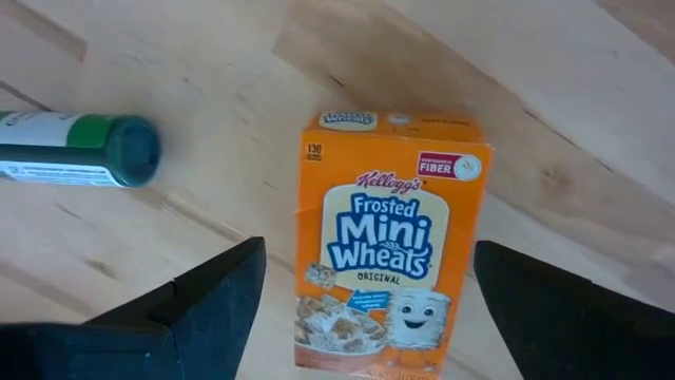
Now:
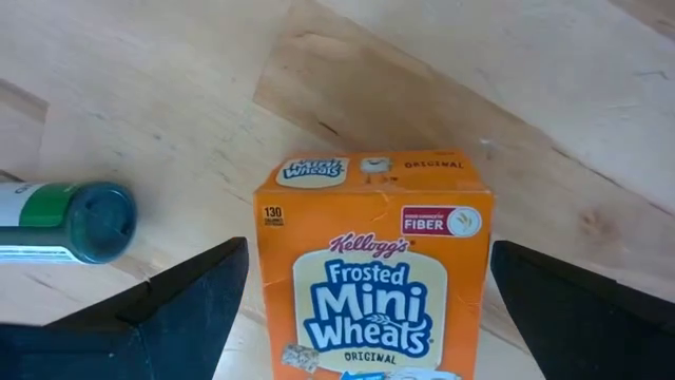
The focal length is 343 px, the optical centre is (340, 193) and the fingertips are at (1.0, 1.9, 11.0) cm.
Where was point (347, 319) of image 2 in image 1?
[364, 244]
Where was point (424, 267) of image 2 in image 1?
[431, 204]
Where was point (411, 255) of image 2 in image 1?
[422, 193]
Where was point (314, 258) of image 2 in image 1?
[343, 190]
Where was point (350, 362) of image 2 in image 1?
[362, 281]
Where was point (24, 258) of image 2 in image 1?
[66, 176]
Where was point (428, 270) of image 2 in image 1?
[434, 206]
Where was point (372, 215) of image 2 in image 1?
[395, 157]
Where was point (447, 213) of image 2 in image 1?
[455, 160]
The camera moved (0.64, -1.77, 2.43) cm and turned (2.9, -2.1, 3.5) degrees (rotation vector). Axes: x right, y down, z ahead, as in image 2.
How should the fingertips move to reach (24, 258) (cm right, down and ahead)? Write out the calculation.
In image 1: (66, 176)
Lens distortion: small
Corrected for the turn = (66, 176) rotated by (-2.9, 2.1, -3.5) degrees = (86, 210)
Disparity in x = 86 − 24 = 62 px
Pixels from centre = 86 − 340 = -254 px
Depth = (focal length × move right − pixels from centre × move ahead) / disparity = (343 × 0.64 − (-254) × 2.43) / 62 = (219.52 − (-617.22)) / 62 = 836.74 / 62 = 13.5 cm
Right of the camera ≈ -12.6 cm
Down from the camera ≈ 2.6 cm
Offset = (right, down, depth) − fingertips = (-12.6, 2.6, 13.5) − (1.0, 1.9, 11.0) = (-13.6, 0.7, 2.5) cm
Between the fingers? no
